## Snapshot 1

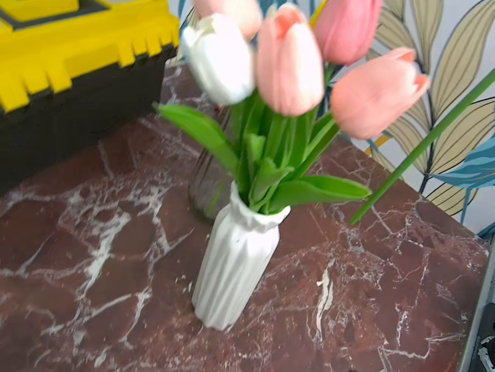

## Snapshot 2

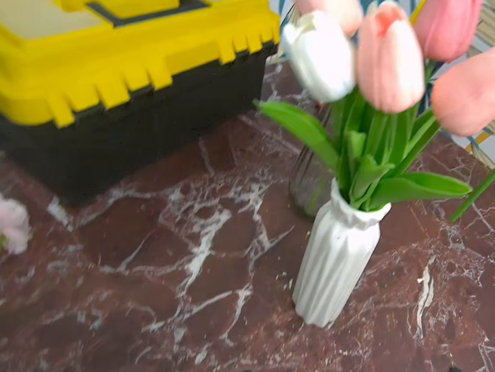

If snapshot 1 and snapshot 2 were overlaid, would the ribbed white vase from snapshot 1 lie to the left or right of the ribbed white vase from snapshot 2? left
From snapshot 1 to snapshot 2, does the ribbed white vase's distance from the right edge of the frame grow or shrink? shrink
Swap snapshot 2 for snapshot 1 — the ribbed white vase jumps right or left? left
